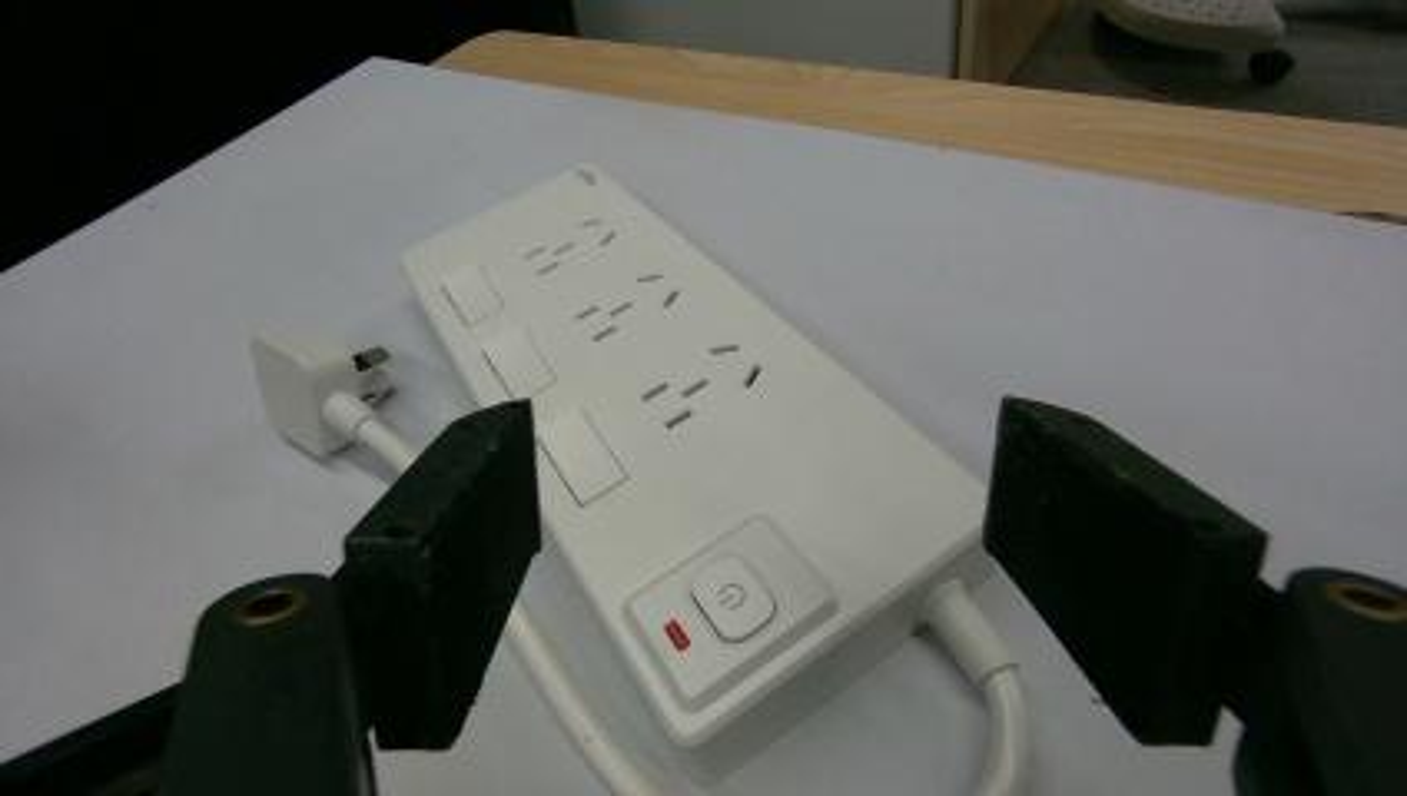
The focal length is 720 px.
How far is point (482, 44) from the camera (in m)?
0.536
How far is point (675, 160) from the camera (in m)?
0.327
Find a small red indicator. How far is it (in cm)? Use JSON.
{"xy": [675, 631], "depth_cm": 14.6}
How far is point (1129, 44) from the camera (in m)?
1.485
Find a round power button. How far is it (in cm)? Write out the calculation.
Pixel: (731, 598)
Edge pixels: (710, 565), (755, 631)
Apparent size = √((755 − 710)² + (631 − 565)²) = 80 px
True size ≈ 1.7 cm
Depth = focal length × true size / apparent size = 720 × 1.7 / 80 = 15.3 cm
